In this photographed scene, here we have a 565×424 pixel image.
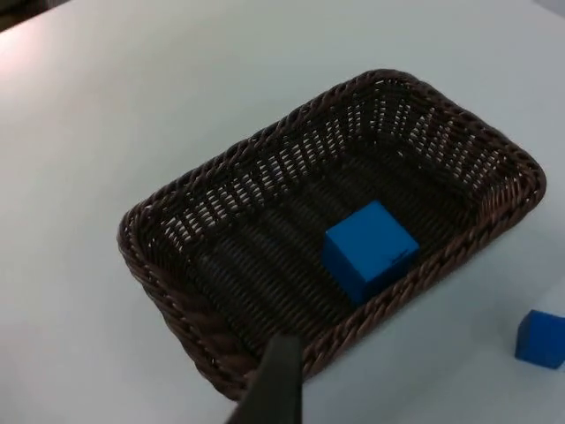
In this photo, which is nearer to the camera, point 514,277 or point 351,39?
point 514,277

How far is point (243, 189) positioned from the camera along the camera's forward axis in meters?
0.461

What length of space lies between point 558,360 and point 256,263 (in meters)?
0.235

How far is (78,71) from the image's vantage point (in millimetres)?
617

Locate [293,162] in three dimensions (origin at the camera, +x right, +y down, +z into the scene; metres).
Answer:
(0.011, -0.057, 0.478)

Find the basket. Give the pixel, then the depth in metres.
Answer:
(266, 136), 0.452 metres

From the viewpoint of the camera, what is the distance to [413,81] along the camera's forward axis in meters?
0.476

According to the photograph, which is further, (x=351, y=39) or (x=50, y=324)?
(x=351, y=39)

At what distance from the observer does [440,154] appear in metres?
0.474

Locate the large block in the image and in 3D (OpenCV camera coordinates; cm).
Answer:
[370, 250], at (6.4, 1.7, 38.6)

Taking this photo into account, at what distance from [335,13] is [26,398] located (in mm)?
520

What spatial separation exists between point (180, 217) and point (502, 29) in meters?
0.431

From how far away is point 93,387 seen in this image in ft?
1.338

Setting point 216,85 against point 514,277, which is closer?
point 514,277

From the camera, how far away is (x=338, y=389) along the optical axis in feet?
1.295

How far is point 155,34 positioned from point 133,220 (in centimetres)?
32.5

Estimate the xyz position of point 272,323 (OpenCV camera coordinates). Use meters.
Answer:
(-0.007, 0.075, 0.418)

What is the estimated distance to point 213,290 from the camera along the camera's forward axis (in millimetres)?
437

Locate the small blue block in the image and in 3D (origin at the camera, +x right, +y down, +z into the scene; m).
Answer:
[540,337], at (0.181, 0.077, 0.380)

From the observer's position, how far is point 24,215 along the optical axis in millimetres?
505
